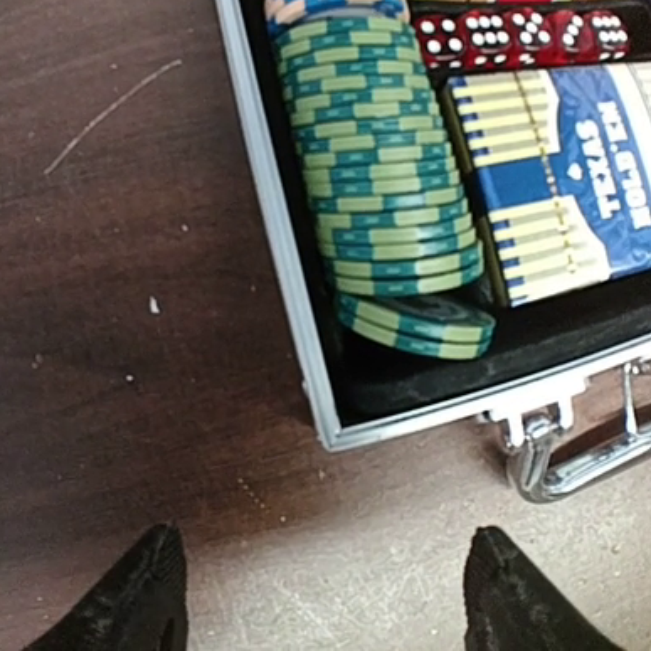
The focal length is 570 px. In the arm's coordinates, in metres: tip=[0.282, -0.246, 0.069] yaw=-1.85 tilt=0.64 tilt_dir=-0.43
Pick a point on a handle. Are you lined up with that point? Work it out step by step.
Handle: pixel (542, 481)
Where the gripper would land if lowered vertically: (301, 494)
Gap right in the picture ~ 0.067 m
Gap up in the picture ~ 0.003 m
Picture right, in the arm's axes = (cos(yaw), sin(yaw)) = (cos(-1.85), sin(-1.85)) = (-0.276, -0.961)
Picture up, in the arm's axes = (-sin(yaw), cos(yaw)) = (0.961, -0.276)
Move = gap right * picture right + gap up * picture up = 0.067 * (-0.276, -0.961) + 0.003 * (0.961, -0.276) = (-0.016, -0.065) m
Goal = tip + move = (0.282, -0.246) + (-0.016, -0.065) = (0.266, -0.311) m
Distance to move = sqrt((-0.016)**2 + (-0.065)**2) = 0.067 m
Lined up (within 0.02 m)? 0.067 >= 0.02, so no
